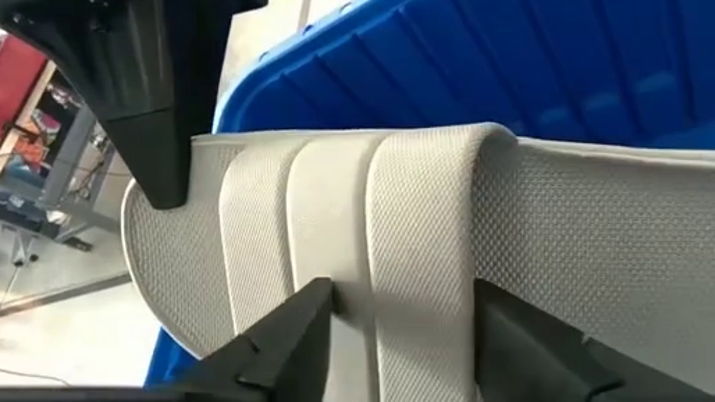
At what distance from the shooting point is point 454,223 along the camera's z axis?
94 mm

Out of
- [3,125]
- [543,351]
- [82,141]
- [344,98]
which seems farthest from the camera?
[82,141]

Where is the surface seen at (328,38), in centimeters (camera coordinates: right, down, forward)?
(-1.8, -10.4, 29.5)

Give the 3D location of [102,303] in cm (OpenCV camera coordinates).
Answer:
(-158.2, 63.9, 277.6)

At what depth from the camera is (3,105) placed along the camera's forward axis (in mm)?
2575

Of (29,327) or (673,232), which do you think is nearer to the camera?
(673,232)

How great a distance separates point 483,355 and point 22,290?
4.709 metres

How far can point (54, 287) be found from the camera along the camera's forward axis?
3.380 metres

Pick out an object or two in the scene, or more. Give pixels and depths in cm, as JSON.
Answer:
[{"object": "ribbed strap", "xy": [334, 207], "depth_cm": 10.9}]

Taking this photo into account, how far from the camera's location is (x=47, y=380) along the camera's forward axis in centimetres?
267.8

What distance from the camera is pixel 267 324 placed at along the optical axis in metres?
0.078

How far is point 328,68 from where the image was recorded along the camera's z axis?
1.018ft

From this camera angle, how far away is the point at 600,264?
104 millimetres

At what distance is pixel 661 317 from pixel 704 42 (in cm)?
23.2

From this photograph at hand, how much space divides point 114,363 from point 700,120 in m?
2.730

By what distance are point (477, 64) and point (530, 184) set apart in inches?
8.35

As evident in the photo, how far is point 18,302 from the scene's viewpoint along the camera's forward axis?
12.110 ft

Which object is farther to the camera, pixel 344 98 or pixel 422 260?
pixel 344 98
